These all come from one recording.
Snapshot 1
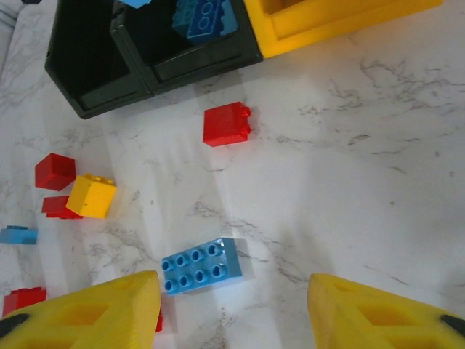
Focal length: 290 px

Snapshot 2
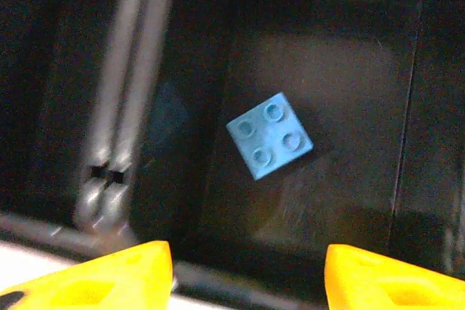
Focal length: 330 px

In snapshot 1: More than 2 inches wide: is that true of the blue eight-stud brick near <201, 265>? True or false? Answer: false
